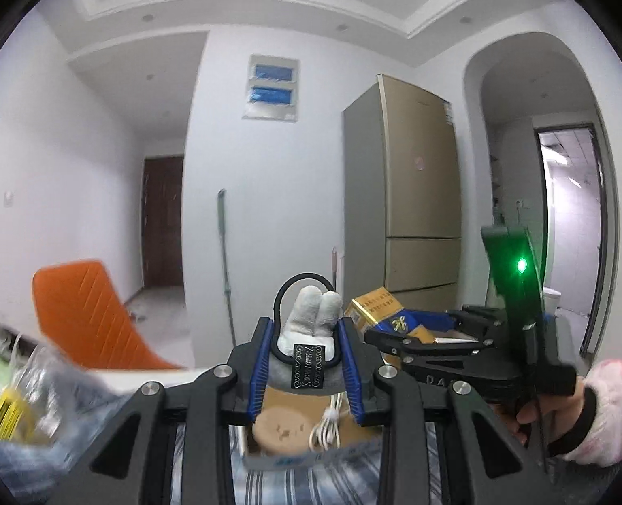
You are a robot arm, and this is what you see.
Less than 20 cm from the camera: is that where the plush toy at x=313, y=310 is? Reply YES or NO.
YES.
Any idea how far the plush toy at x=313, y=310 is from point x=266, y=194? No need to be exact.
Approximately 132 cm.
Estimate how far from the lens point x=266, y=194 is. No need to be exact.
Approximately 136 cm.
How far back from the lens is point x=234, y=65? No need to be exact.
Approximately 119 cm.
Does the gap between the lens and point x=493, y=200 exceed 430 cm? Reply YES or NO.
NO.
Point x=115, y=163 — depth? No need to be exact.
Approximately 225 cm.
